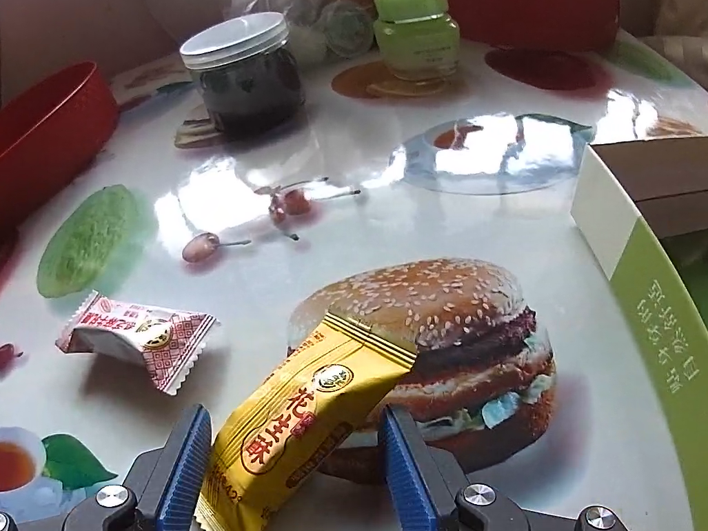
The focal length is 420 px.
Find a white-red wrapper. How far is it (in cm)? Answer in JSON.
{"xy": [163, 340], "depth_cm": 15.2}
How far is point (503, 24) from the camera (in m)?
0.24
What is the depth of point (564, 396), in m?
0.11
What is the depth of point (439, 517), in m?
0.07
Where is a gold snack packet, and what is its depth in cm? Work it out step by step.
Position in the image: (325, 389)
Edges: (252, 393), (325, 457)
Span in the image = sqrt((325 - 252)^2 + (457 - 393)^2) = 97 px
Real span ≈ 2.8 cm
Distance from the camera = focal length * real span / span in the image = 420 * 2.8 / 97 = 12.1 cm
